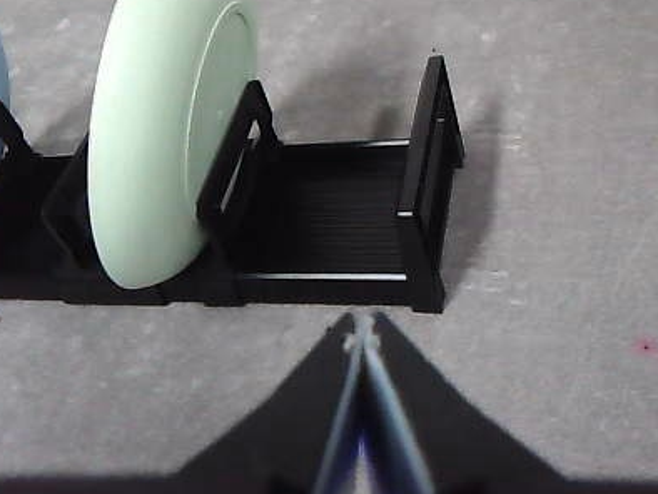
[request] distance camera the spot at pixel (251, 49)
Report lengths in millimeters. Leave out the unit.
[reply] 434
[request] Compute the depth of the spot at pixel (271, 291) in camera coordinates. Report lengths in millimeters. Leave out the unit.
[reply] 426
[request] what's the real distance the spot at pixel (217, 57) to the spot at pixel (622, 176)
Report lengths in millimeters. Leave out the unit.
[reply] 232
[request] Compare the depth of the spot at pixel (217, 57) and the spot at pixel (433, 50). Which is farther?
[reply] spot at pixel (433, 50)
[request] Give me the range from the camera to the spot at pixel (622, 176). Report lengths in millimeters. Leave out the unit.
[reply] 418
[request] Find the distance between the spot at pixel (597, 291) and the camera. Report lengths in millimeters. Leave out the unit.
[reply] 378
